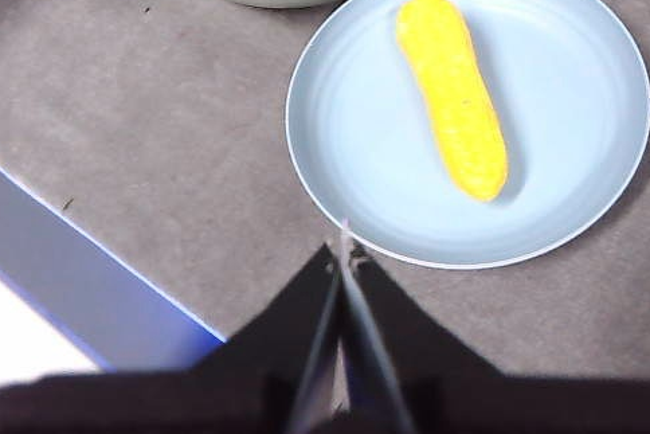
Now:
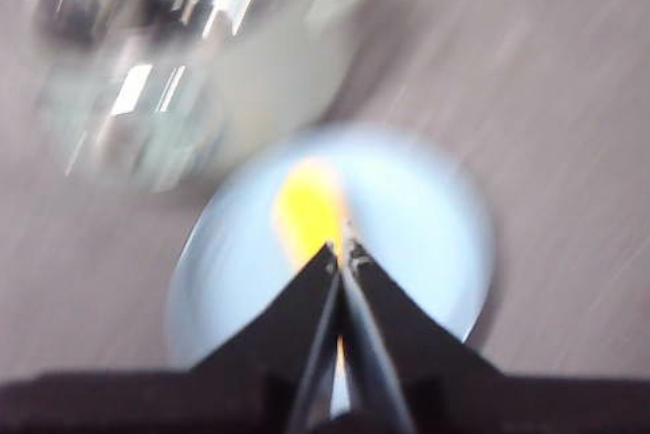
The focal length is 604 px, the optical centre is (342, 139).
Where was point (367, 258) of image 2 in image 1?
on the gripper
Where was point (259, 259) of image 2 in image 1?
[372, 93]
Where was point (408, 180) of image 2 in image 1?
[552, 10]
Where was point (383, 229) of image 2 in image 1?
[516, 66]
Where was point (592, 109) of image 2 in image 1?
out of view
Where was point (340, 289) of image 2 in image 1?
on the gripper
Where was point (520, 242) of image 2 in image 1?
out of view
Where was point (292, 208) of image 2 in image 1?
[412, 38]
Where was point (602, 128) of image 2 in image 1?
out of view
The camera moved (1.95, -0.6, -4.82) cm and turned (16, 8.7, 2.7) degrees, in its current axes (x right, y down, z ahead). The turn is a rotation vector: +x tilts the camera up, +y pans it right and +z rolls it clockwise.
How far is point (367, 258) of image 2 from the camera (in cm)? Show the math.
Match in image 1: it moves with the camera, so can't triangulate
Depth ~ 12.0 cm
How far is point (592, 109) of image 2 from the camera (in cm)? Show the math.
Match in image 1: out of view, so can't triangulate
Depth ~ 47.5 cm
